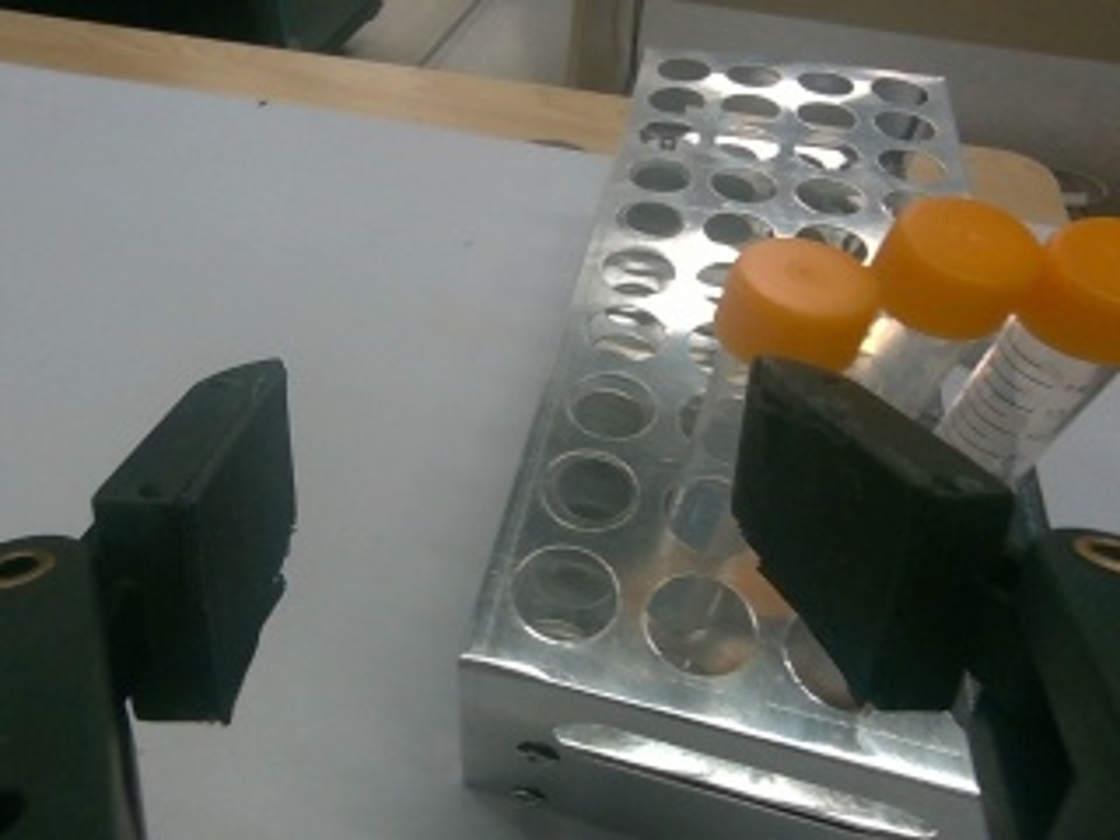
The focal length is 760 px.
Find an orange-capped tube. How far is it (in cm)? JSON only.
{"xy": [1114, 302], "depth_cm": 10.3}
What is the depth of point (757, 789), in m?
0.132
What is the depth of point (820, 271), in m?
0.108
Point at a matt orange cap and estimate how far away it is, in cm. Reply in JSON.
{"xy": [960, 257], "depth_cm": 10.8}
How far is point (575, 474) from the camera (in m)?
0.152
